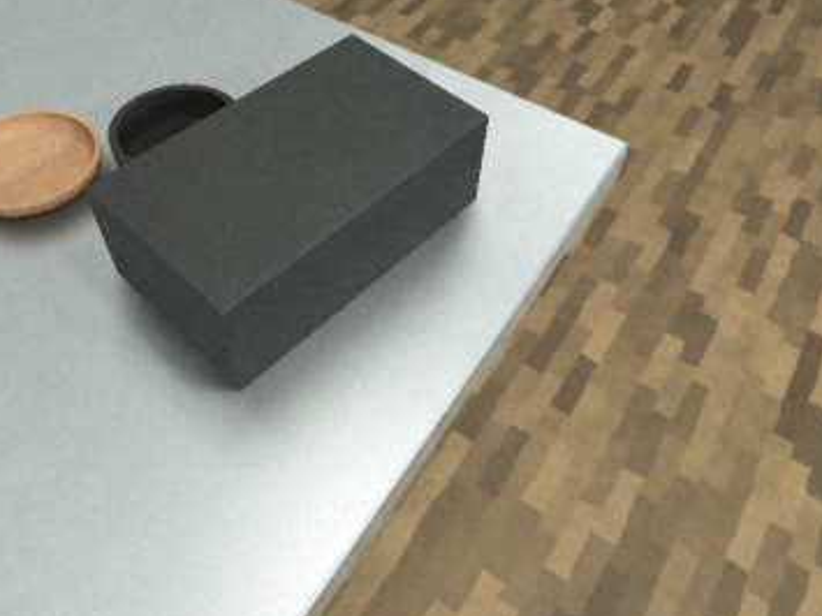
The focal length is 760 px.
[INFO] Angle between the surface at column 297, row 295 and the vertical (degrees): 0 degrees
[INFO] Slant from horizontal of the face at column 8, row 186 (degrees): 0 degrees
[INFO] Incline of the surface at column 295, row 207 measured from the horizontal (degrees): 0 degrees
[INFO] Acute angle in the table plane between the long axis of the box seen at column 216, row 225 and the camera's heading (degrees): 39 degrees
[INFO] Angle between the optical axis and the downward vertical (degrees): 35 degrees
